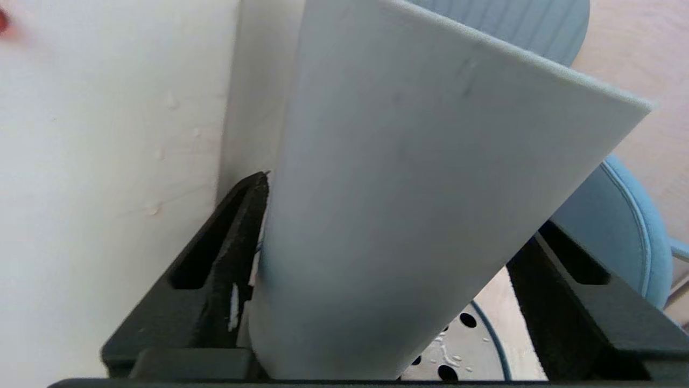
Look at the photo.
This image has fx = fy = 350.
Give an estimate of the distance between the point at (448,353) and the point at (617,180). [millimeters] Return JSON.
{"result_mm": 704}

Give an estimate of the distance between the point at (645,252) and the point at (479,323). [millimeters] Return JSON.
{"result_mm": 561}

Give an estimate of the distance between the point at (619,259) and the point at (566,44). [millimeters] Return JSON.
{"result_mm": 633}

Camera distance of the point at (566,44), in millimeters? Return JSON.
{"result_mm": 952}

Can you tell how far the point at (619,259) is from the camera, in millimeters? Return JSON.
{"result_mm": 616}

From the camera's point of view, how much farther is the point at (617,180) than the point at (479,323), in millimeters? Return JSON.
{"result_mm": 495}

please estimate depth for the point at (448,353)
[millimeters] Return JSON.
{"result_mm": 157}

